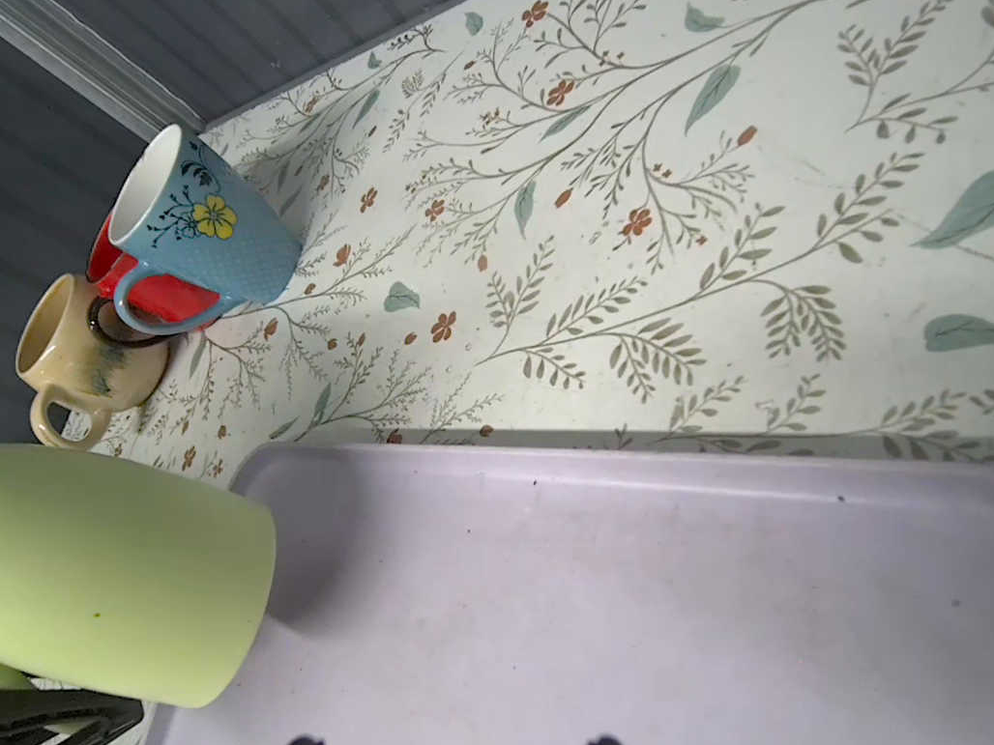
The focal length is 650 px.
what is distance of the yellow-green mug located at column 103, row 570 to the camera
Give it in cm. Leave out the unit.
22.5

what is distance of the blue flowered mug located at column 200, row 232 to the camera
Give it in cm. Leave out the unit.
40.3

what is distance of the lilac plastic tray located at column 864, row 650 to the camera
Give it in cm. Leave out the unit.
17.2

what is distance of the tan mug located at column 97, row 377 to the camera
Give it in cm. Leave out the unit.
49.7

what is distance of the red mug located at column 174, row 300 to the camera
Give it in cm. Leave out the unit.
44.5

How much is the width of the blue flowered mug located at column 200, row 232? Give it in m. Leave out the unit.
0.117

